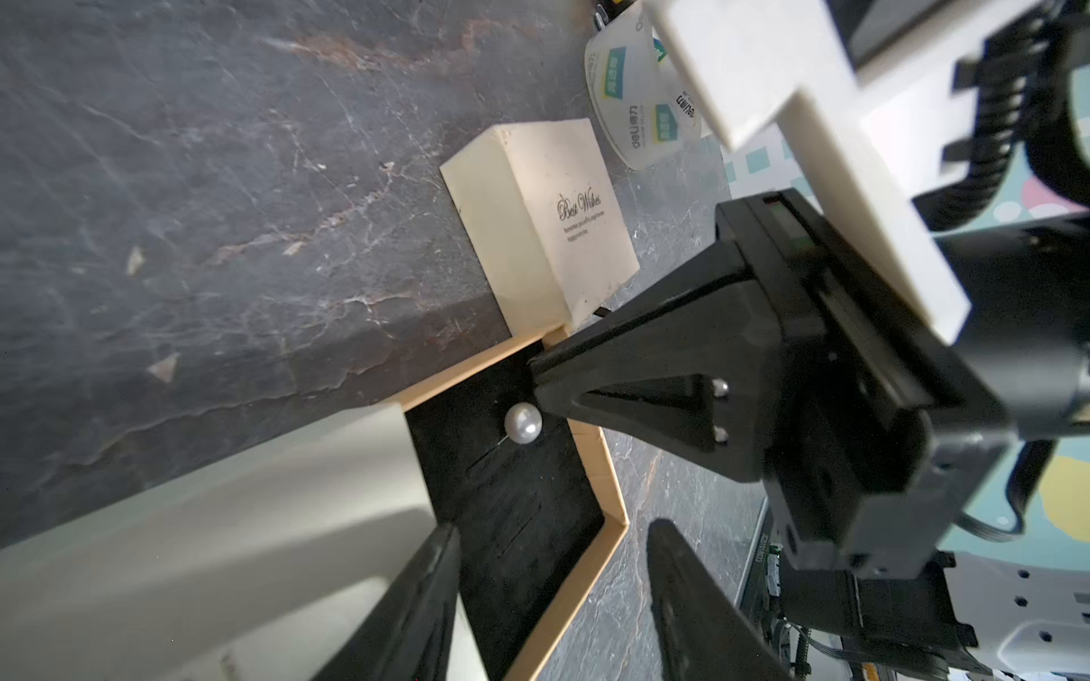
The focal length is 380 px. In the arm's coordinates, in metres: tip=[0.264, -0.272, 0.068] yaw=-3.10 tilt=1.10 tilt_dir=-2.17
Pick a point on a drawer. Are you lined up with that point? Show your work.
Drawer: pixel (520, 500)
Going straight down, the gripper lands at: (462, 531)
Error right in the image: about 0.025 m
Error up in the image: about 0.007 m
Image right, in the arm's axes = (cos(yaw), sin(yaw)) = (cos(-3.10), sin(-3.10)) = (-0.999, -0.042)
Image up, in the arm's axes = (-sin(yaw), cos(yaw)) = (0.042, -0.999)
Move = error right * image right + error up * image up = 0.025 * (-0.999, -0.042) + 0.007 * (0.042, -0.999) = (-0.025, -0.008) m
Target = tip + move = (0.264, -0.272) + (-0.025, -0.008) = (0.239, -0.280) m
Distance to move = sqrt((-0.025)^2 + (-0.008)^2) = 0.026 m
Lined up (within 0.02 m)? 0.026 >= 0.02, so no
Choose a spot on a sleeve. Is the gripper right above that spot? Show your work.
Sleeve: pixel (235, 519)
Going straight down, the gripper lands at: (462, 531)
Error right in the image: about -0.061 m
Error up in the image: about 0.010 m
Image right, in the arm's axes = (cos(yaw), sin(yaw)) = (cos(-3.10), sin(-3.10)) = (-0.999, -0.042)
Image up, in the arm's axes = (-sin(yaw), cos(yaw)) = (0.042, -0.999)
Move = error right * image right + error up * image up = -0.061 * (-0.999, -0.042) + 0.010 * (0.042, -0.999) = (0.061, -0.007) m
Target = tip + move = (0.264, -0.272) + (0.061, -0.007) = (0.325, -0.279) m
Distance to move = sqrt(0.061^2 + (-0.007)^2) = 0.061 m
Lined up (within 0.02 m)? 0.061 >= 0.02, so no
